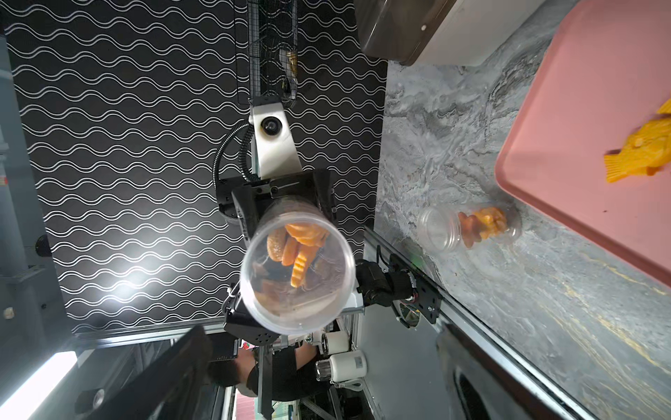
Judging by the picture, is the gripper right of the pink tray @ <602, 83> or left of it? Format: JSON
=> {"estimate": "left"}
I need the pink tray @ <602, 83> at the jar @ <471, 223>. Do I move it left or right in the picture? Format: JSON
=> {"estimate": "left"}
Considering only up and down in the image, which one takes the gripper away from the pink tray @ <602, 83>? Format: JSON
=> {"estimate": "down"}
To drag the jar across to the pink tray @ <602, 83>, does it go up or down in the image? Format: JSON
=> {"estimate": "up"}
